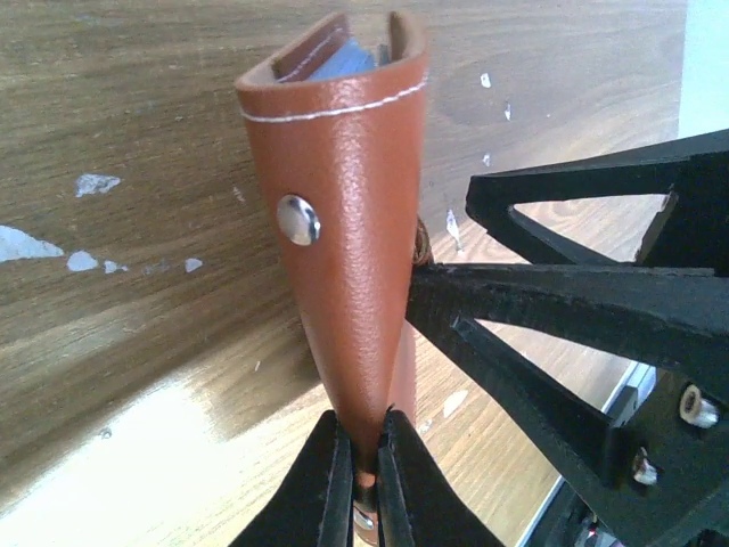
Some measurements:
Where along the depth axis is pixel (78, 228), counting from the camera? Somewhere near 8.9 cm.
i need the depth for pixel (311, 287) It's roughly 7.1 cm from the lens.
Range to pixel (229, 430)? About 12.1 cm.
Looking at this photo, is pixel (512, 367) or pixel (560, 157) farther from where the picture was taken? I think pixel (560, 157).
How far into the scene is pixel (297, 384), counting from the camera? It's roughly 13.5 cm from the lens.
